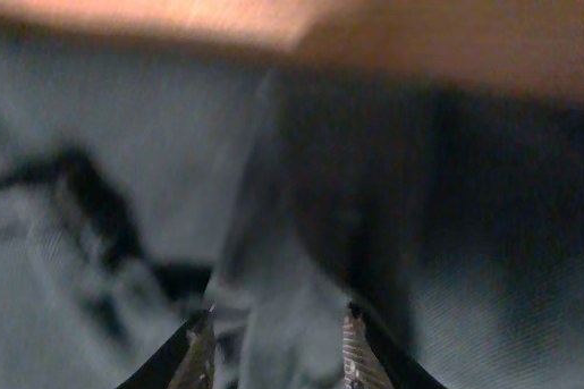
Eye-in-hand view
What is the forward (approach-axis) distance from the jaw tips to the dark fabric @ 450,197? 2.4 cm ahead.
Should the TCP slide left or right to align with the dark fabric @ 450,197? For the dark fabric @ 450,197, it's right.
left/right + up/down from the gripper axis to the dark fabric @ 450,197 It's 4.9 cm to the right and 2.9 cm up in the gripper's frame.
